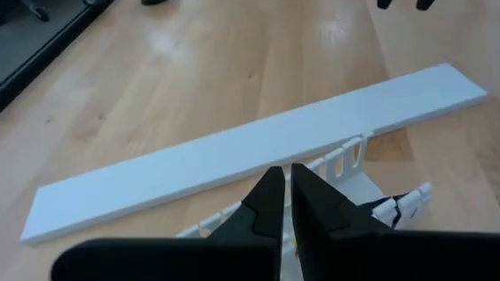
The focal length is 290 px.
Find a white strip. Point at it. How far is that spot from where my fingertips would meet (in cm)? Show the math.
Where the fingertips would meet: at (284, 180), depth ~ 11.0 cm
White strip: at (150, 180), depth ~ 23.2 cm
Ahead = object depth - fingertip depth = 23.2 - 11.0 = 12.2 cm
Right of the fingertips ~ -9.7 cm
Down from the fingertips ~ 2.1 cm
Distance = sqrt(ahead**2 + right**2 + down**2) = sqrt(12.2**2 + (-9.7)**2 + 2.1**2) = 15.7 cm
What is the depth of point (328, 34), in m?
0.348
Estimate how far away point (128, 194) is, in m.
0.226
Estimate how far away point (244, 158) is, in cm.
23.3
